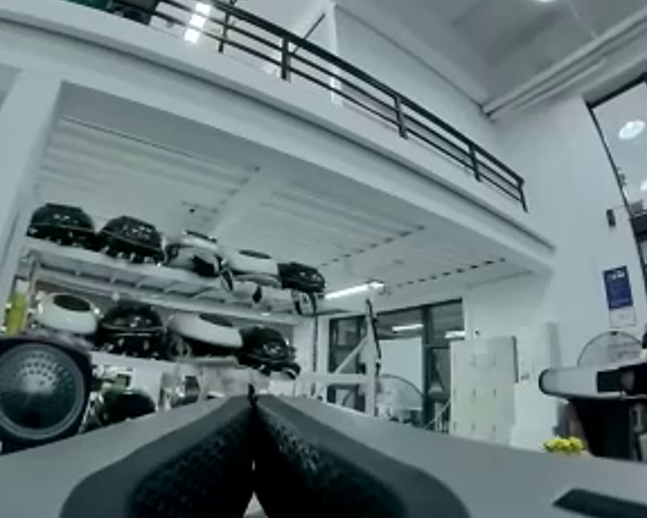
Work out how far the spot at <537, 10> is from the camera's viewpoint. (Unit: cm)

It's roughly 402.5 centimeters from the lens.

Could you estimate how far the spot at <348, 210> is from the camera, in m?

Its depth is about 3.318 meters.

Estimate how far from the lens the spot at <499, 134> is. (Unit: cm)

The camera is 528.8 centimeters from the spot at <499, 134>.

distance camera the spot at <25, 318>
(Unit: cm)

Roughly 109.5 centimeters.

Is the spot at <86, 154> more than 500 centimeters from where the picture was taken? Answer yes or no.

no

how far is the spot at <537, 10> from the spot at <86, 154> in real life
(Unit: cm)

That's roughly 609.2 centimeters.

